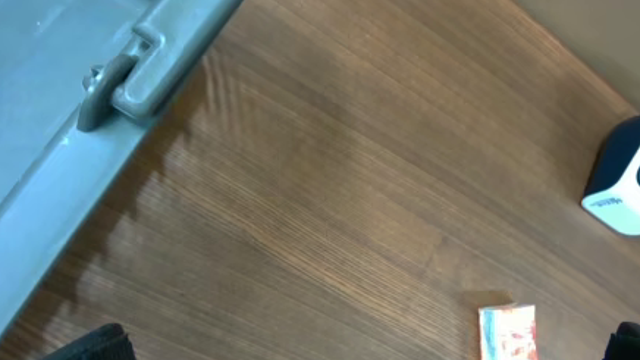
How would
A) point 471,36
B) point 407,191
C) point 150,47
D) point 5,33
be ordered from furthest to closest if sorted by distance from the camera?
point 471,36 > point 407,191 > point 5,33 > point 150,47

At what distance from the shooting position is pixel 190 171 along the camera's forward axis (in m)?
0.400

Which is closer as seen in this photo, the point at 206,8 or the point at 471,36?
the point at 206,8

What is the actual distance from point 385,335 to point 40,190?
0.995 ft

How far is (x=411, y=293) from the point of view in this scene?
0.437m

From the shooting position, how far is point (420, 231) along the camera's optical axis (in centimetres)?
44.8

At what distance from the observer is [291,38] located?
0.441 metres

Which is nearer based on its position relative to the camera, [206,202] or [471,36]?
[206,202]

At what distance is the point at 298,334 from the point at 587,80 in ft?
1.441

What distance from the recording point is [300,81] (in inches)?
17.21

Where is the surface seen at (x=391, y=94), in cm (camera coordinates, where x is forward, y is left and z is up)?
(46.1, -7.0, 8.3)

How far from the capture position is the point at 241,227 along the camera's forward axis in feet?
1.328

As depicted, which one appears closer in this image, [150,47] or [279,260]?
[150,47]

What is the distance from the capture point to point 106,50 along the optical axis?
0.383 metres

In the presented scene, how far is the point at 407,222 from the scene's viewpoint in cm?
44.6

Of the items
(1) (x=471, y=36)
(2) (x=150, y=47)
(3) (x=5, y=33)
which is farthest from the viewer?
(1) (x=471, y=36)

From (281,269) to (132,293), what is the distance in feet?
0.372

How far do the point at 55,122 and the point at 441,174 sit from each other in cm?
32.8

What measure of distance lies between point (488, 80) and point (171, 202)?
0.339m

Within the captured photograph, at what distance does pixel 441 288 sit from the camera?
0.446 m

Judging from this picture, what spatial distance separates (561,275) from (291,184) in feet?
1.008

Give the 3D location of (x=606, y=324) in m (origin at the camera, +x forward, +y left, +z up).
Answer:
(0.494, -0.318, -0.160)

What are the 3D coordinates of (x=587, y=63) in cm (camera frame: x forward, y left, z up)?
(54.0, -32.2, 14.0)
